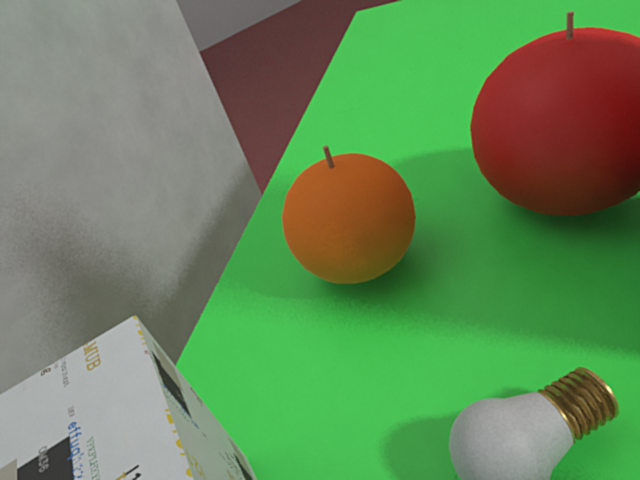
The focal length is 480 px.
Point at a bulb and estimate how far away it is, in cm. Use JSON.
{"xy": [529, 428], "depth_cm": 13.1}
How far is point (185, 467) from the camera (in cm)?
8.9
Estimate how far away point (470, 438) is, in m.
0.13
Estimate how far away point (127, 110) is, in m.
0.55
